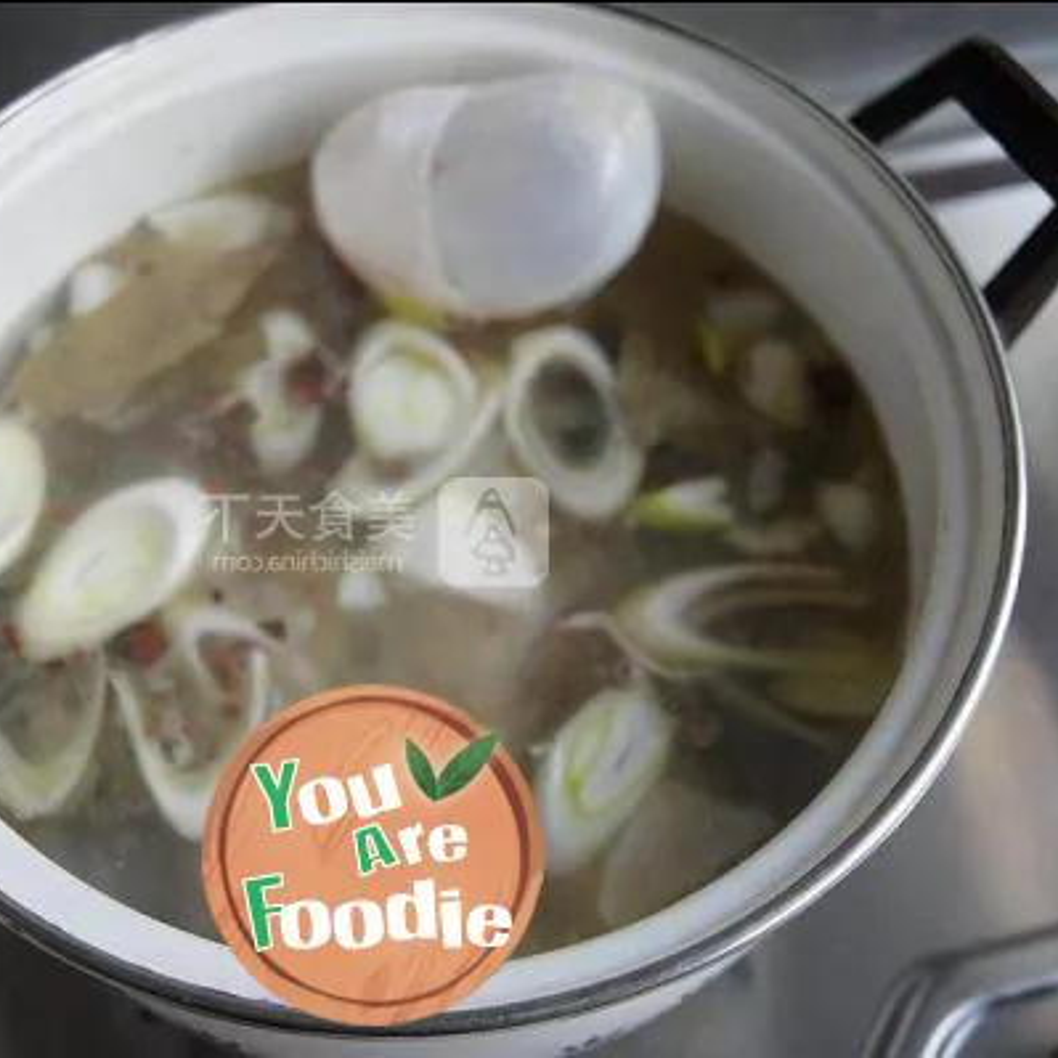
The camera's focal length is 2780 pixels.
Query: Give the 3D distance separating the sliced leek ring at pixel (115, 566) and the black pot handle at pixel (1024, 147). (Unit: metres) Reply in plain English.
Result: Approximately 0.203 meters.
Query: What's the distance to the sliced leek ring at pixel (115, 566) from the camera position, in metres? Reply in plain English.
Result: It's roughly 0.559 meters from the lens.
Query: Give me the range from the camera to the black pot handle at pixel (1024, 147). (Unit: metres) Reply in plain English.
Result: I'd say 0.564 meters.
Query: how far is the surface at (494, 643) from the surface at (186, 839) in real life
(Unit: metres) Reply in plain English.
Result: About 0.074 meters.
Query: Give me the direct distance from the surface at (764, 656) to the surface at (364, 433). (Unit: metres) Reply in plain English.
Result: approx 0.094 meters
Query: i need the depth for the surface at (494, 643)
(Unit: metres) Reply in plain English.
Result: 0.548 meters or so.
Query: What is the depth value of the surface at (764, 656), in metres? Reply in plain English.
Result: That's 0.548 meters.
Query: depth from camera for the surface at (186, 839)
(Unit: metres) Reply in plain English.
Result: Roughly 0.522 meters.
